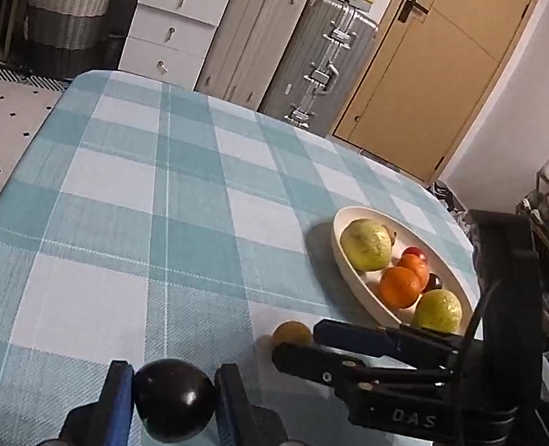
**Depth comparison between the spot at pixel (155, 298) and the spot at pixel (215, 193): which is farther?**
the spot at pixel (215, 193)

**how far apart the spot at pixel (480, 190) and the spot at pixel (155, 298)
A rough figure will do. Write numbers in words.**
one hundred twenty-four inches

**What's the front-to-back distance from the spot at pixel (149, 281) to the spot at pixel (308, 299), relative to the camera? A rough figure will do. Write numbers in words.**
three inches

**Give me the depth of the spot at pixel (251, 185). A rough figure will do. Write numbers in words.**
twenty inches

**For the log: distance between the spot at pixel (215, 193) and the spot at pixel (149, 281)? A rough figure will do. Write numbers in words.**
seven inches

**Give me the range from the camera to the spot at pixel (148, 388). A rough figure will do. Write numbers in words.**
four inches

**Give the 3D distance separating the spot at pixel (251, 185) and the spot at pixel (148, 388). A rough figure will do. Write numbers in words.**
sixteen inches

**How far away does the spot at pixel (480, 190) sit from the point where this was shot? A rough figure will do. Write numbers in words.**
one hundred fourteen inches

